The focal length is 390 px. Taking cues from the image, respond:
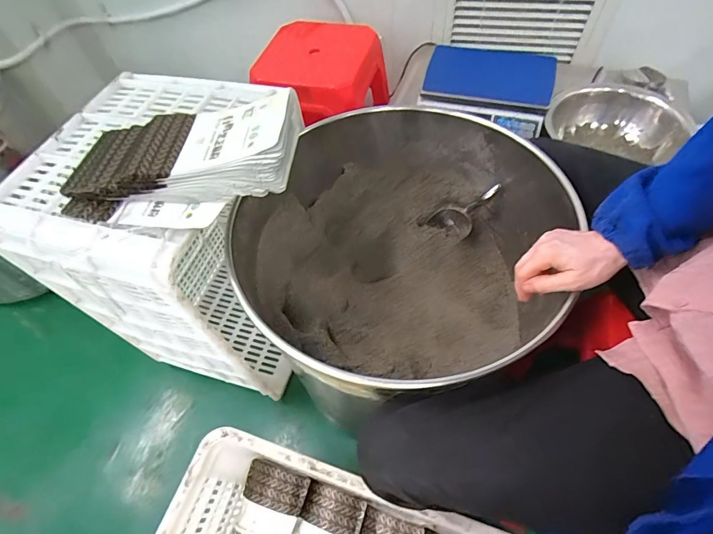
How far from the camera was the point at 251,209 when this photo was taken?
673mm

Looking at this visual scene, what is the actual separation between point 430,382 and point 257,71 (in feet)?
2.947

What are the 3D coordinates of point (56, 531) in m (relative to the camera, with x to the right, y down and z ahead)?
(-0.659, 0.582, 0.846)

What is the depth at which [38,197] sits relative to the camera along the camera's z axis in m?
0.572

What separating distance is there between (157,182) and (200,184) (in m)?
0.055

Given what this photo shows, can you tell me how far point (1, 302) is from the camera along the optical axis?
1.138 metres

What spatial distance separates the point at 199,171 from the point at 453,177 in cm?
52.0

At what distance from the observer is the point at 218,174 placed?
496 mm

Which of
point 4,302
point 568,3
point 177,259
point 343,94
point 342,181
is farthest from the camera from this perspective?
point 4,302

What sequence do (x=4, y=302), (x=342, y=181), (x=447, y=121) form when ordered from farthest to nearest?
(x=4, y=302) → (x=342, y=181) → (x=447, y=121)

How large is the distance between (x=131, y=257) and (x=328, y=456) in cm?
62.2

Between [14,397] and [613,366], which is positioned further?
[14,397]

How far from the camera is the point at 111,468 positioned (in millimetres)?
926

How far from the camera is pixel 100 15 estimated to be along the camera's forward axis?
4.104ft

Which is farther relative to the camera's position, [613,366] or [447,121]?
[447,121]

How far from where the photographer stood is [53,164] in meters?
0.611

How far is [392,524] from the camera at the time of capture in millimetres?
652

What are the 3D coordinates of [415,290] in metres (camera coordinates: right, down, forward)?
(0.125, 0.050, 0.814)

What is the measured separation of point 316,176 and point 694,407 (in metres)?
0.653

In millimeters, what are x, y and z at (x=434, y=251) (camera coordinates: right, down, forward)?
(170, -34, 836)

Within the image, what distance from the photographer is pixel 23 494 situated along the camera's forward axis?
877mm

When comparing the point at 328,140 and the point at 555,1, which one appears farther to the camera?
the point at 555,1

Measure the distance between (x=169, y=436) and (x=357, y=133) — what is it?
0.811m
